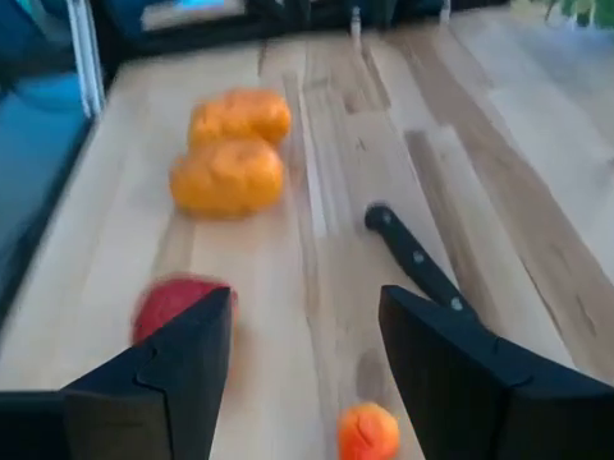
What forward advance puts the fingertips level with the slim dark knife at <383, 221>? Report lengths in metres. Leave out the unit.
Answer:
0.182
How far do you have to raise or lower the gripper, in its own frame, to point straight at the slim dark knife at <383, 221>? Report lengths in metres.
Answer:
down by 0.041
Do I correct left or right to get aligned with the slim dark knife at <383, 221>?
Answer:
right
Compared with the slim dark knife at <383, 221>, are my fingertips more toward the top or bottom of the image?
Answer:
bottom
